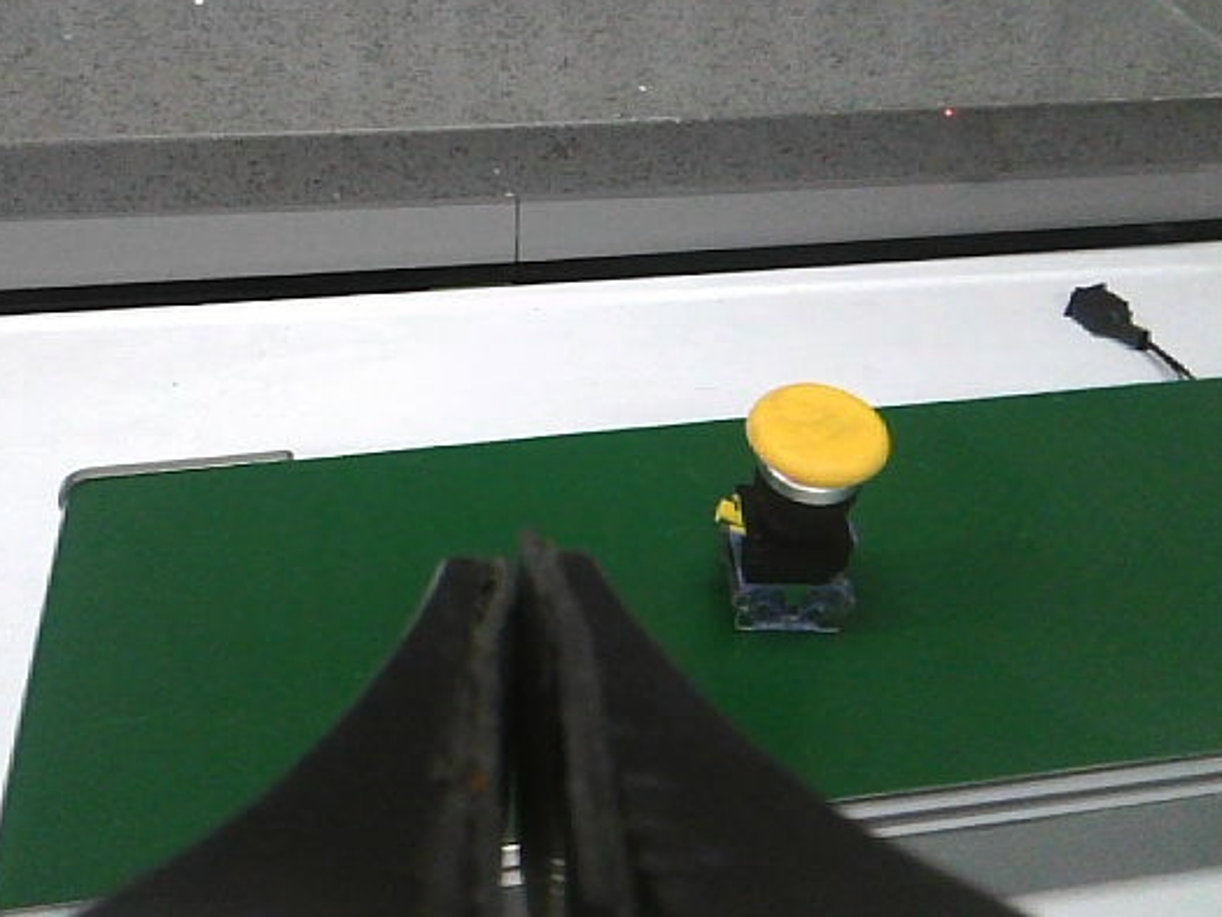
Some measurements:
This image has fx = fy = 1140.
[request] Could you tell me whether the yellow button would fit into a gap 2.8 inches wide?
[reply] yes
